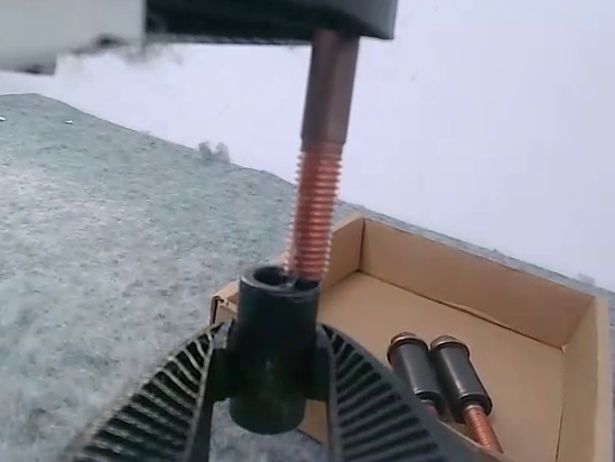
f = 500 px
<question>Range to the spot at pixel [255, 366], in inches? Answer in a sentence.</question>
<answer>From the lens, the spot at pixel [255, 366] is about 4.6 inches away.</answer>
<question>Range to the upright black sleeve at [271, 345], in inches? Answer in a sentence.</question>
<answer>From the lens, the upright black sleeve at [271, 345] is about 4.5 inches away.</answer>
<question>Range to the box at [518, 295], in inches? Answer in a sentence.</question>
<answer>From the lens, the box at [518, 295] is about 15.0 inches away.</answer>
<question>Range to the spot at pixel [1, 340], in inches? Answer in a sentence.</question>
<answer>From the lens, the spot at pixel [1, 340] is about 10.8 inches away.</answer>
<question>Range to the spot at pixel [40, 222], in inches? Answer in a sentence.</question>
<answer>From the lens, the spot at pixel [40, 222] is about 16.1 inches away.</answer>
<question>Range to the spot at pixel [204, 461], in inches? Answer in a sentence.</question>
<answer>From the lens, the spot at pixel [204, 461] is about 3.7 inches away.</answer>
